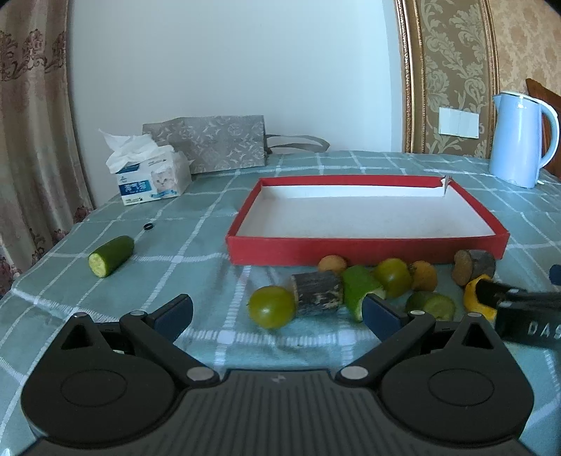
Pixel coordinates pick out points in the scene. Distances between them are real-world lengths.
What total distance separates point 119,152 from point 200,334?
1.380ft

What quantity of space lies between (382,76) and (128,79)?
0.909 meters

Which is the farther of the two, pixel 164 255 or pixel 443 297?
pixel 164 255

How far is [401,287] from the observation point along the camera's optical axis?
0.644ft

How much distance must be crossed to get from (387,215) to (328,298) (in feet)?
0.668

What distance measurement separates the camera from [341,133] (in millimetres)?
819

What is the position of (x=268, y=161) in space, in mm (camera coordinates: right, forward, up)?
(-26, 619, 173)

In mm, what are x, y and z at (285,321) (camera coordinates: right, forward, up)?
(5, 185, -64)

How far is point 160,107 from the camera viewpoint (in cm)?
79.7

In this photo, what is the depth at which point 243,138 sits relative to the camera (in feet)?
1.824

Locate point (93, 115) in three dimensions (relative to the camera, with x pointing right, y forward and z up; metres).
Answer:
(-0.762, 0.801, 0.487)

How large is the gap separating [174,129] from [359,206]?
0.440m

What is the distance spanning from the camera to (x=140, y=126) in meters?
0.830

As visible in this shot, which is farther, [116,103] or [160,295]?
[116,103]

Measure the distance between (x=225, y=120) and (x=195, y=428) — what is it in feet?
1.910

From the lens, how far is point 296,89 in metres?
0.759

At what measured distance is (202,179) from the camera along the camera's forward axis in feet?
1.835

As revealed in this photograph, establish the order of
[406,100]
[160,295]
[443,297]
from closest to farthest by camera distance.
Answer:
[443,297] < [160,295] < [406,100]

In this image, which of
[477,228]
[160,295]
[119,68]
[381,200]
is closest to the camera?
[160,295]

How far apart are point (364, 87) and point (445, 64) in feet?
0.997

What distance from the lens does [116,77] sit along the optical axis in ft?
2.405

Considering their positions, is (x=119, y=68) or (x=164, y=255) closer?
(x=164, y=255)

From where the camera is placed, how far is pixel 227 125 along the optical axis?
54.1 centimetres
